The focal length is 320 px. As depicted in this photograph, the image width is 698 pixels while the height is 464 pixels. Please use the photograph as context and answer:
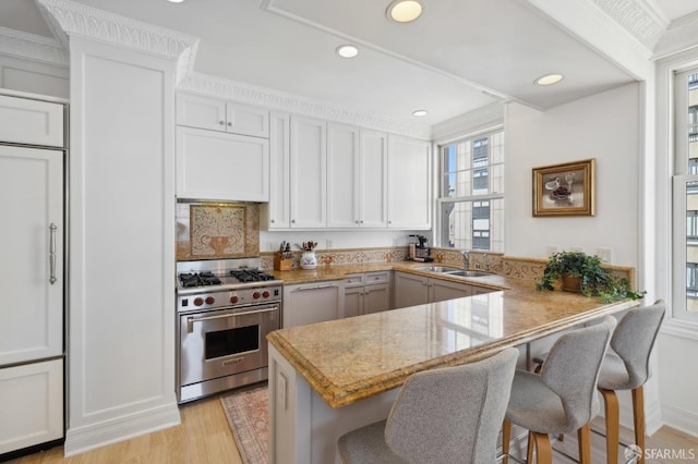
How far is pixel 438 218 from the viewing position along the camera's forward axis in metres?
4.23

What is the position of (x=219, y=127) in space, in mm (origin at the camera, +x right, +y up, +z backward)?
(-1128, 909, -2832)

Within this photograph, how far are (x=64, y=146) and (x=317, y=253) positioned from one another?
235 cm

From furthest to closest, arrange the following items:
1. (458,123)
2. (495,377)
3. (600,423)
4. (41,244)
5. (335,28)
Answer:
(458,123) > (600,423) > (41,244) > (335,28) > (495,377)

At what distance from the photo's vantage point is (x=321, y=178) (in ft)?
11.1

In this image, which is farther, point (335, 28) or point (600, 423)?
point (600, 423)

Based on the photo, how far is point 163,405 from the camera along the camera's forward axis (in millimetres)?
2203

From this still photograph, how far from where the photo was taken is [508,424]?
1.63 meters

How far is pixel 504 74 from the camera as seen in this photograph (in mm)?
2039

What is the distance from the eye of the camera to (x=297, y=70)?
267 cm

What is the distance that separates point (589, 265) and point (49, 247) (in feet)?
11.2

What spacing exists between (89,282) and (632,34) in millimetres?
3642

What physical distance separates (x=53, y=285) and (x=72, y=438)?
36.4 inches

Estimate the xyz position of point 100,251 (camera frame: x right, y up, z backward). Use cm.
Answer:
(-154, -12, -201)

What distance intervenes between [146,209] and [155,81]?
2.80ft

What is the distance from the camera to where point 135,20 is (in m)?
1.99

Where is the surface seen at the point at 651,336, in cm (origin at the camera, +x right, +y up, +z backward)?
(143, -49, -154)

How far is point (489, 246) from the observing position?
3.65 metres

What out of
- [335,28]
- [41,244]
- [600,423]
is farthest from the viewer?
[600,423]

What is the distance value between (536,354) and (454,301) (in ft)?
1.97

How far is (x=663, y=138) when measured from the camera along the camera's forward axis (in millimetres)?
2186

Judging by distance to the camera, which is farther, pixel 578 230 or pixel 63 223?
pixel 578 230
